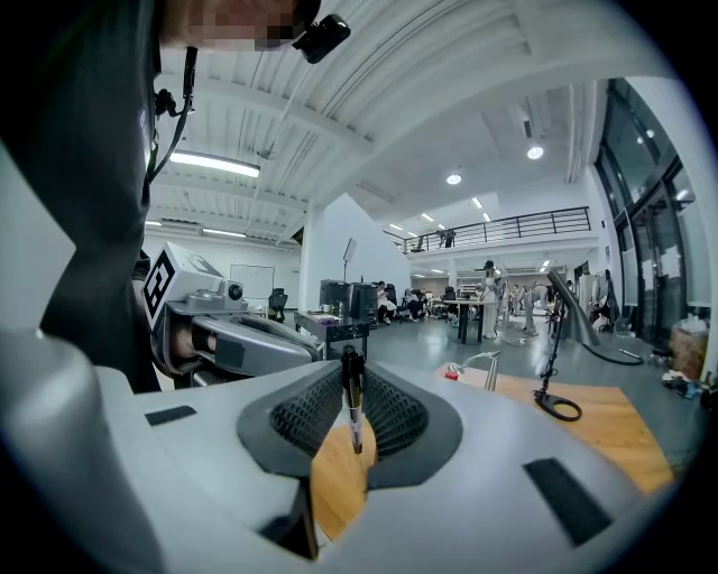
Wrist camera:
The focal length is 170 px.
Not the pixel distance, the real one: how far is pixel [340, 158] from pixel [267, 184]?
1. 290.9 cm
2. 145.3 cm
2
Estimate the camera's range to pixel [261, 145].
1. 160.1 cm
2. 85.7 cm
1
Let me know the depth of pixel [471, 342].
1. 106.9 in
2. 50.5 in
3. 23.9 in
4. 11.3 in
1
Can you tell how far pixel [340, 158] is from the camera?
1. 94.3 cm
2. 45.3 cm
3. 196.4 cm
3
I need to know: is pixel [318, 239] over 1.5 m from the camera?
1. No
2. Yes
2
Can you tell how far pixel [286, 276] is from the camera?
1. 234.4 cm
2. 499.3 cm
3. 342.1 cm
2
